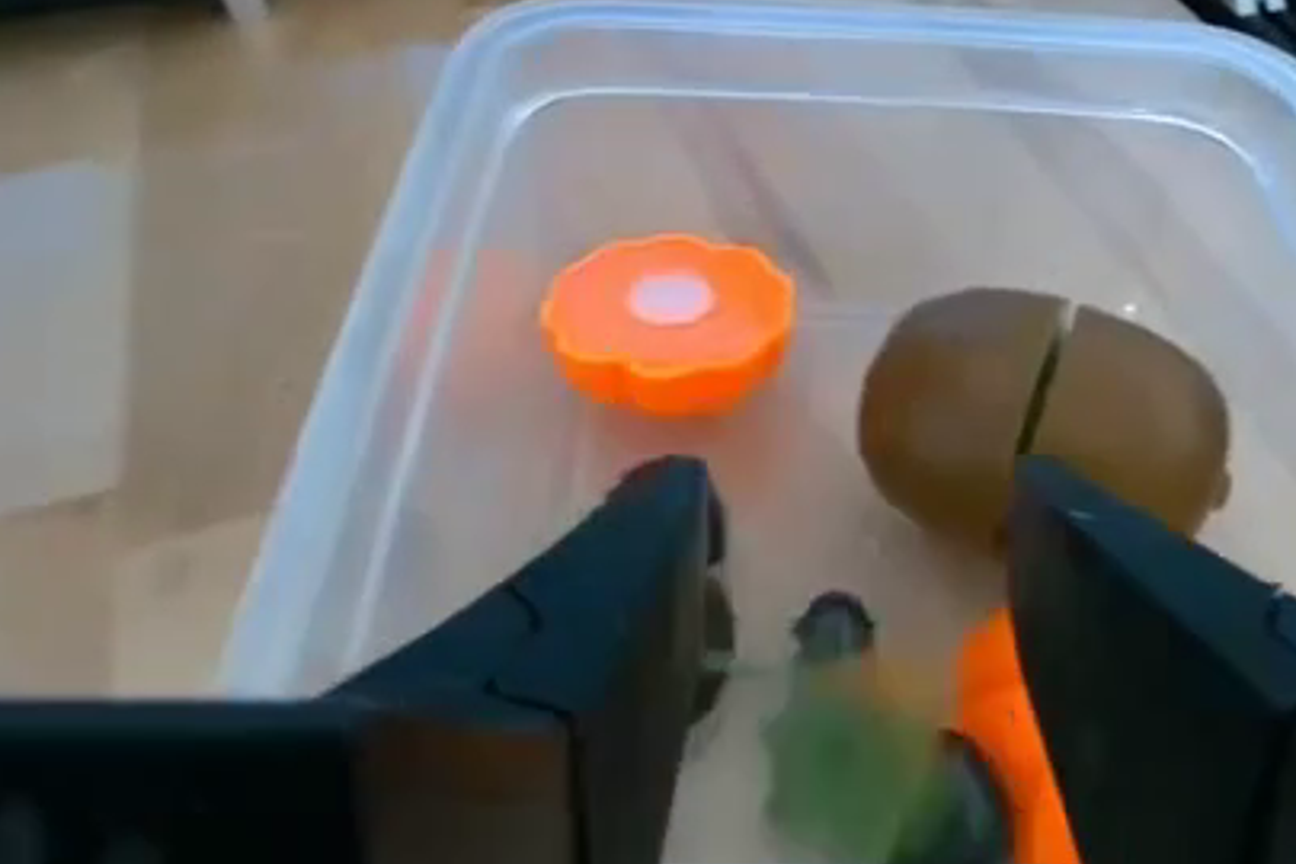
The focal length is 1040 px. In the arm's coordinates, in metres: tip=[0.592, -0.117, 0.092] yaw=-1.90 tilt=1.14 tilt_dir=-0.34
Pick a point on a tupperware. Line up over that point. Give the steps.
Tupperware: pixel (1112, 164)
Where the gripper would land: (814, 807)
Offset right in the image ~ 0.087 m
Offset up in the image ~ 0.171 m
Image right, in the arm's axes = (cos(yaw), sin(yaw)) = (cos(-1.90), sin(-1.90)) = (-0.323, -0.946)
Image up, in the arm's axes = (-sin(yaw), cos(yaw)) = (0.946, -0.323)
Move = offset right * image right + offset up * image up = 0.087 * (-0.323, -0.946) + 0.171 * (0.946, -0.323) = (0.134, -0.138) m
New position = tip + move = (0.592, -0.117) + (0.134, -0.138) = (0.726, -0.255) m
Length of the move = sqrt(0.134**2 + (-0.138)**2) = 0.192 m
Lined up before the move (within 0.02 m)? 0.192 >= 0.02, so no
